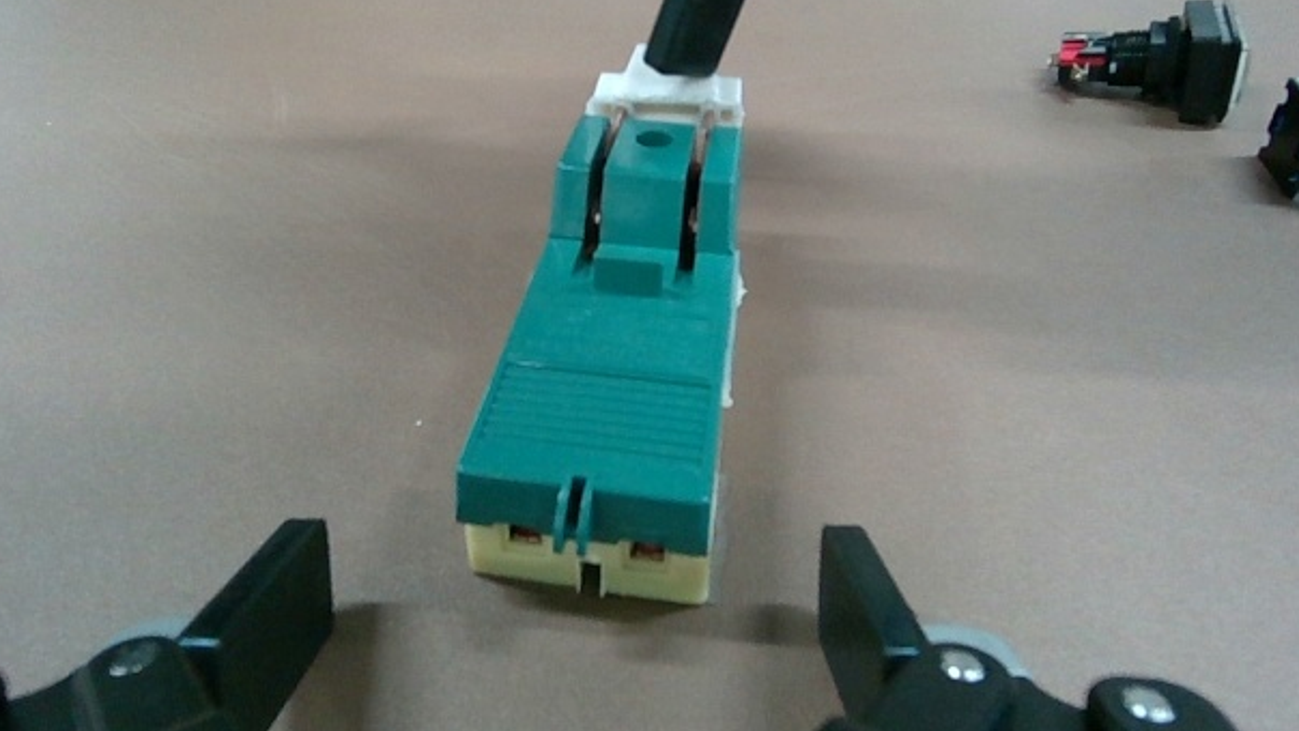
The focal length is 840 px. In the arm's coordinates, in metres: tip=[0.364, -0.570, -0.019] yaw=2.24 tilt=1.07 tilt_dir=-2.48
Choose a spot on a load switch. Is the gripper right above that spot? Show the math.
Load switch: pixel (614, 357)
Where the gripper would land: (573, 573)
Gap right in the picture ≈ 0.008 m
Gap up in the picture ≈ 0.022 m
Picture right, in the arm's axes = (cos(yaw), sin(yaw)) = (cos(2.24), sin(2.24)) = (-0.620, 0.784)
Picture up, in the arm's axes = (-sin(yaw), cos(yaw)) = (-0.784, -0.620)
Move = gap right · picture right + gap up · picture up = 0.008 · (-0.620, 0.784) + 0.022 · (-0.784, -0.620) = (-0.022, -0.007) m
Goal = tip + move = (0.364, -0.570) + (-0.022, -0.007) = (0.342, -0.577) m
Distance to move = √((-0.022)² + (-0.007)²) = 0.023 m
Lined up (within 0.02 m)? 0.023 ≥ 0.02, so no
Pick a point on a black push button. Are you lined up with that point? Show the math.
Black push button: pixel (1158, 61)
Where the gripper would land: (573, 573)
Gap right in the picture ≈ 0.217 m
Gap up in the picture ≈ 0.206 m
Picture right, in the arm's axes = (cos(yaw), sin(yaw)) = (cos(2.24), sin(2.24)) = (-0.620, 0.784)
Picture up, in the arm's axes = (-sin(yaw), cos(yaw)) = (-0.784, -0.620)
Move = gap right · picture right + gap up · picture up = 0.217 · (-0.620, 0.784) + 0.206 · (-0.784, -0.620) = (-0.296, 0.042) m
Goal = tip + move = (0.364, -0.570) + (-0.296, 0.042) = (0.068, -0.528) m
Distance to move = √((-0.296)² + 0.042²) = 0.299 m
Lined up (within 0.02 m)? 0.299 ≥ 0.02, so no
